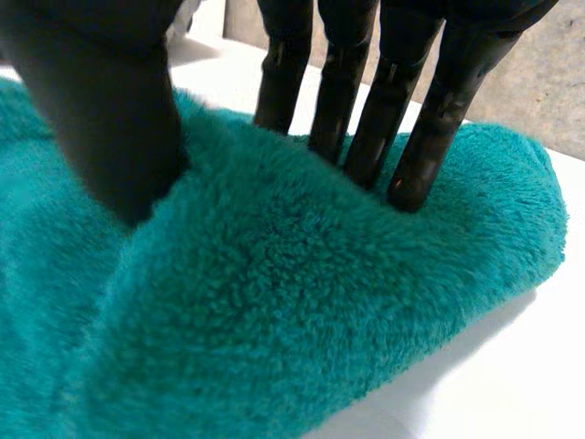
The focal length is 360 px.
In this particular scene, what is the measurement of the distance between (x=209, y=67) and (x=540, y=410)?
53.5cm

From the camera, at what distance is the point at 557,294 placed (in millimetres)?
187

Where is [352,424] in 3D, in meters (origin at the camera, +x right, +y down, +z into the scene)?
(0.019, 0.064, 0.110)

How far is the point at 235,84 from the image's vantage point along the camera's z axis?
46.6cm

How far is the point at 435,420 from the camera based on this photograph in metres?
0.115

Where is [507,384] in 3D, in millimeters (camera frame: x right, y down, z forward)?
(81, 63, 133)

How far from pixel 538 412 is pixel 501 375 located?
0.050 ft

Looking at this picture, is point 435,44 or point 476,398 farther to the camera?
point 435,44

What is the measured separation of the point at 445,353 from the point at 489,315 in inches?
1.52

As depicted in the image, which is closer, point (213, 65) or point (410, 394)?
point (410, 394)

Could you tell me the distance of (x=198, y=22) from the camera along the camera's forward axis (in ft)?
2.592

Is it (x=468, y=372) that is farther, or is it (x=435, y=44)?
(x=435, y=44)

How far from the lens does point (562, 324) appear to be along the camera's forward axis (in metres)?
0.168

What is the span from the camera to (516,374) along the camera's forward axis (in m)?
0.138

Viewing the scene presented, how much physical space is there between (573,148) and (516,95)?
0.106 meters

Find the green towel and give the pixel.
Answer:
(320, 303)

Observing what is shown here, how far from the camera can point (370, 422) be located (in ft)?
0.364

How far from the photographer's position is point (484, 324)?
15.8cm
